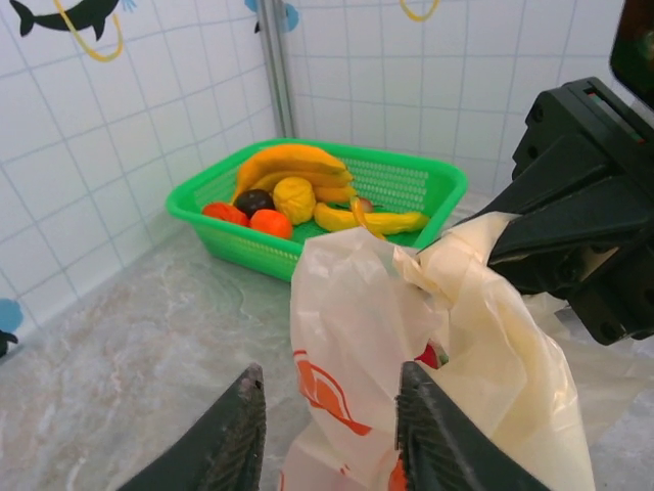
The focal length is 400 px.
Prompt: distance camera the surface at (x=415, y=31)
[millimetres] Answer in JSON.
Response: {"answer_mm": 661}

Prompt: distance camera the surface at (x=453, y=384)
[millimetres] Answer in JSON.
Response: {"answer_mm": 126}

Prompt: distance camera the surface at (x=449, y=76)
[millimetres] Answer in JSON.
Response: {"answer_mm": 674}

